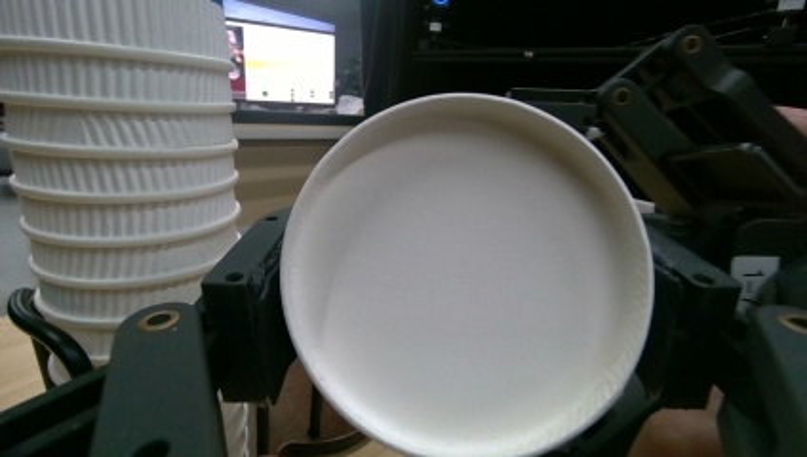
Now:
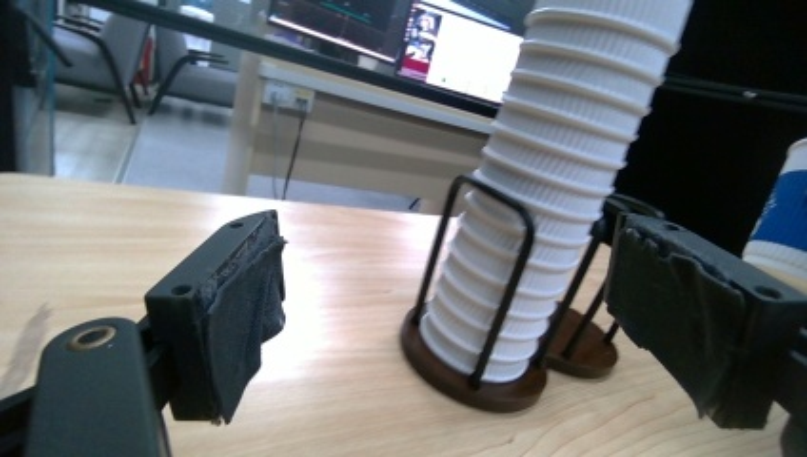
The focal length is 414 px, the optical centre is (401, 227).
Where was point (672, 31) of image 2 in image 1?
[171, 42]
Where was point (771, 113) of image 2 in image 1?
[550, 67]
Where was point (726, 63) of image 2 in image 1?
[506, 29]
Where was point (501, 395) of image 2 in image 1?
out of view
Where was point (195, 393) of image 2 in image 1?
on the gripper
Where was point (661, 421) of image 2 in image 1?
out of view
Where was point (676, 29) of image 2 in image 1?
[179, 39]
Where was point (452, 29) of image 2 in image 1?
[257, 39]
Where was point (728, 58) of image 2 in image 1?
[506, 24]
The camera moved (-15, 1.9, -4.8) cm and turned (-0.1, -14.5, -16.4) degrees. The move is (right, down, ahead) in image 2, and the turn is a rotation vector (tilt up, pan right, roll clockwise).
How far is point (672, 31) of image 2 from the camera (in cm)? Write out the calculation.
In image 1: (171, 42)
Lens distortion: small
Without the rotation = (171, 42) rotated by (0.1, 14.5, 16.4) degrees = (346, 18)
Disparity in x = 346 - 672 = -326 px
Pixels from centre = 346 - 401 = -55 px
Depth = (focal length * move right - pixels from centre * move ahead) / disparity = (414 * (-15) - (-55) * (-4.8)) / (-326) = (-6210 - 264) / (-326) = -6474 / (-326) = 19.9 cm
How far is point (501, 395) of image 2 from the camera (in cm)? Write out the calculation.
In image 1: out of view, so can't triangulate
Estimated depth ≈ 25.3 cm
